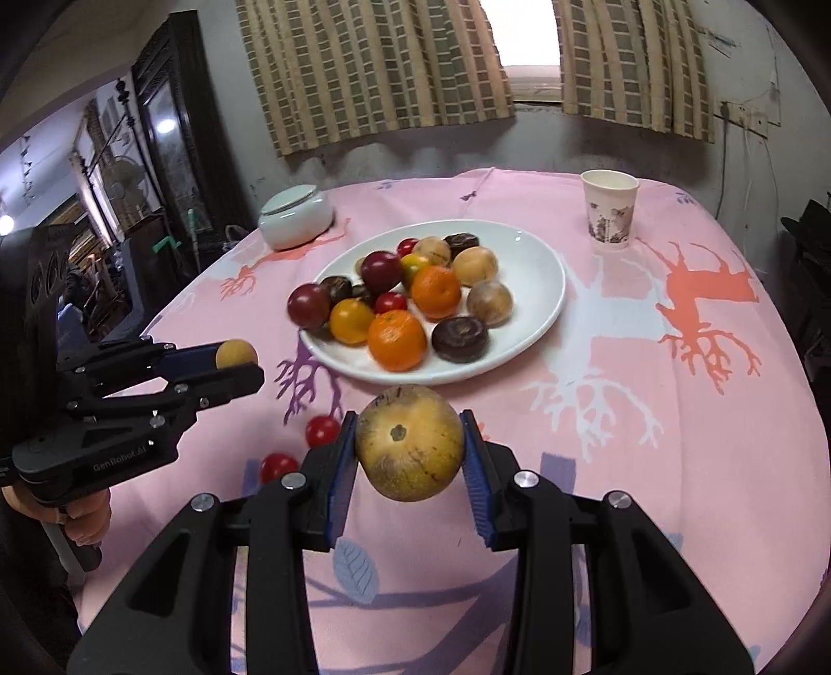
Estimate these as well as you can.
width of the larger round yellow-brown speckled fruit at [409, 441]:
3.6 cm
nearer item, the larger round yellow-brown speckled fruit at [409, 441] vs the small fruit at [236, 352]:
the larger round yellow-brown speckled fruit
the larger round yellow-brown speckled fruit at [409, 441]–the small fruit at [236, 352] distance:
11.8 cm
